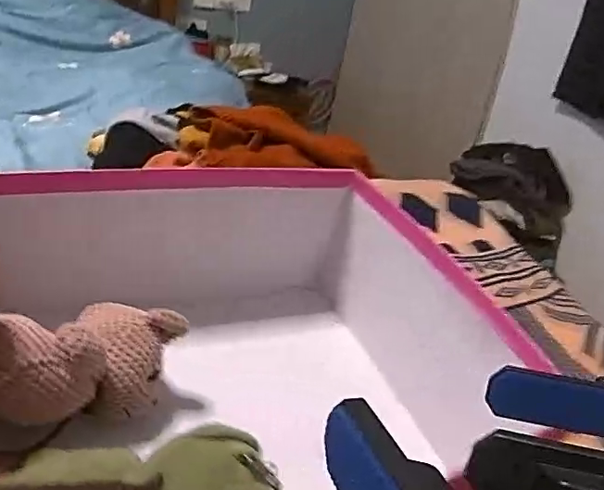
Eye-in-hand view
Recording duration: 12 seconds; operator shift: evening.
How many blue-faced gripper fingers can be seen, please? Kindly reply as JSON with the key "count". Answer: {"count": 2}
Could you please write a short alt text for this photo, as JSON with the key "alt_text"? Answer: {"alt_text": "Soft toys and a gripper at an open container, with fabrics and clothes in a room behind"}
Measure the spot at pixel 220,52 to the pink knitted teddy bear at 63,357, straight line. Answer: Estimated: 211.7cm.
Next, the distance between the pink-rimmed white box at 441,268 and the spot at pixel 586,173. Answer: ~149.2cm
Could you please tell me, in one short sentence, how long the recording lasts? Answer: The recording lasts 12 seconds.
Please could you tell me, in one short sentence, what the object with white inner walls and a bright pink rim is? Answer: It is an open box.
Guess how far the spot at pixel 165,148 is from the lens. Answer: That's 74.3cm.
Estimate the camera's range to the spot at pixel 288,161. Answer: Around 76.4cm.
